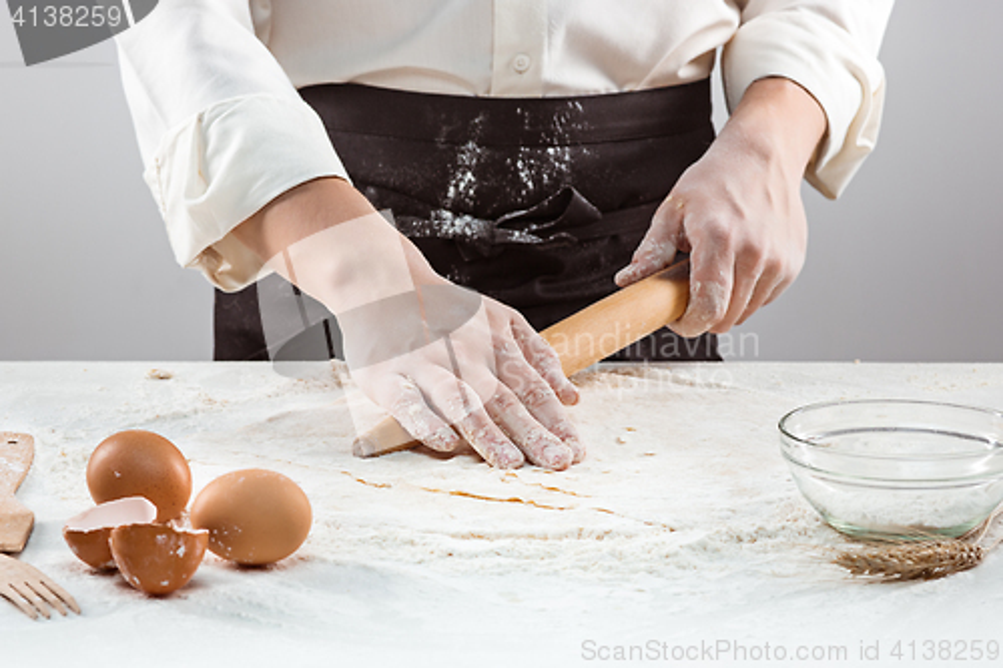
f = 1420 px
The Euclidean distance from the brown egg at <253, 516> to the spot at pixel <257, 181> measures 24 cm.
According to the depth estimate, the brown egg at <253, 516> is 63 cm from the camera.
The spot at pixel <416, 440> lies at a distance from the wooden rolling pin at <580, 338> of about 12 cm.
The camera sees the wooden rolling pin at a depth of 84 cm.
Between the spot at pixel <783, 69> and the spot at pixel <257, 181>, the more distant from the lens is the spot at pixel <783, 69>.
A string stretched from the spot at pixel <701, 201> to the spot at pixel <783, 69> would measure 14 cm.
